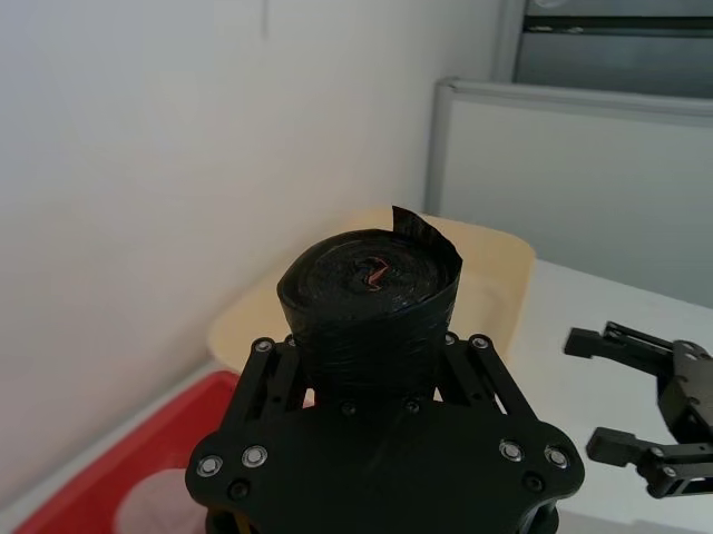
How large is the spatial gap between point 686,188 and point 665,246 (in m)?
0.094

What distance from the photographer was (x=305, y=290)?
14.0cm

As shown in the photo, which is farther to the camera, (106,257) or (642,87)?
(642,87)

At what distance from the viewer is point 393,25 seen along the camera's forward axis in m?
0.582

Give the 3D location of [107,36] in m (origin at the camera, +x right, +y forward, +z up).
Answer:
(-0.169, 0.296, 0.159)

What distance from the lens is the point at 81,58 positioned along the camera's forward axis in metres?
0.287

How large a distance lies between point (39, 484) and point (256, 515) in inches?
13.32

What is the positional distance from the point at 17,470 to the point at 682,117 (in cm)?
82.4

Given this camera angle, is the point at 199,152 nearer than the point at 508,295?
Yes

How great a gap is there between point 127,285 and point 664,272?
75.7cm

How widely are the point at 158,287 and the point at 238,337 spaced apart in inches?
3.98

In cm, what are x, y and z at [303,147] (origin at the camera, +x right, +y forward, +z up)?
(-6.1, 51.4, 14.2)

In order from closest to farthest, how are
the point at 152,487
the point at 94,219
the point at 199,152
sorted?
the point at 152,487
the point at 94,219
the point at 199,152

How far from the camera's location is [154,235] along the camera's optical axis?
38.1cm

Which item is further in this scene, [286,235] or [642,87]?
[642,87]

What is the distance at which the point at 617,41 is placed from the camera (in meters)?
0.762

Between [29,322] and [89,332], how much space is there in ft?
0.159

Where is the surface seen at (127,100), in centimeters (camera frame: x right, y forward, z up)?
(-16.9, 32.3, 12.5)

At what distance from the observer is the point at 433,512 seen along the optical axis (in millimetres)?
106

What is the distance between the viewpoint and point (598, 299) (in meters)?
0.599

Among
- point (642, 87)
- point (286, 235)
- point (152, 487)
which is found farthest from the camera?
point (642, 87)

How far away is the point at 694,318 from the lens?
0.562 m

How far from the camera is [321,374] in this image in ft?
0.460
